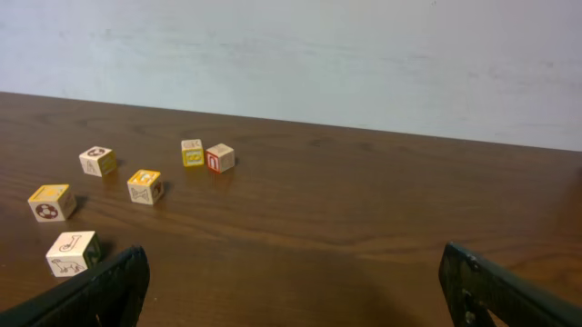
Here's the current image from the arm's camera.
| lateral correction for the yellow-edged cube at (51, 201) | left |
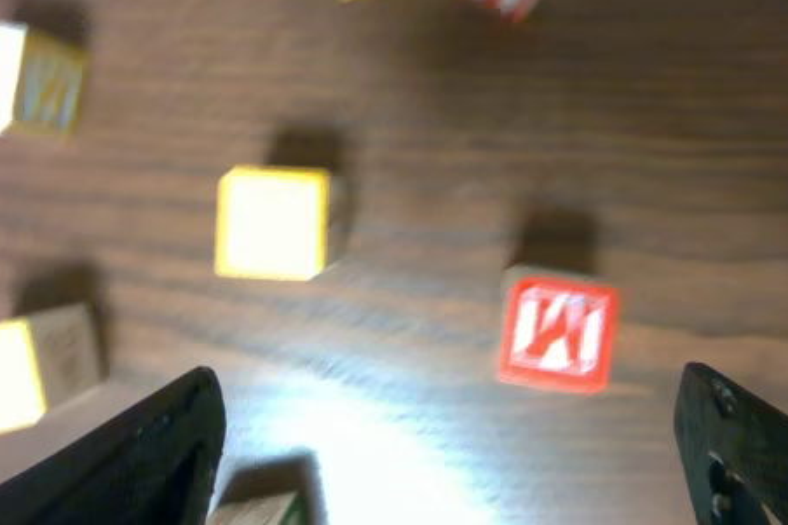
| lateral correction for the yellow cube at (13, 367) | left |
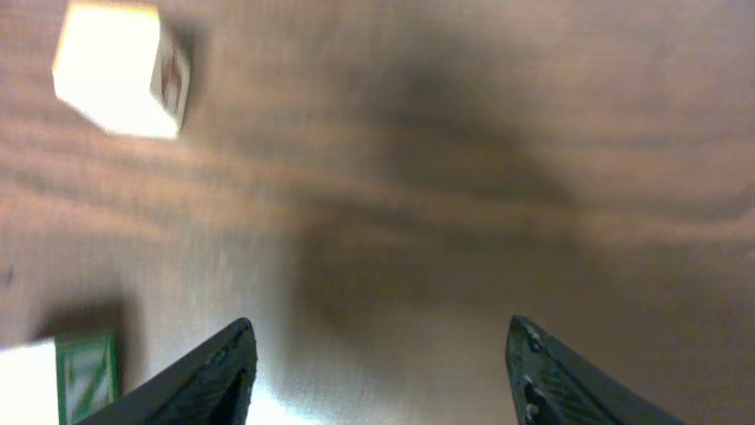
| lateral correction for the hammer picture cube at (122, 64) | left |
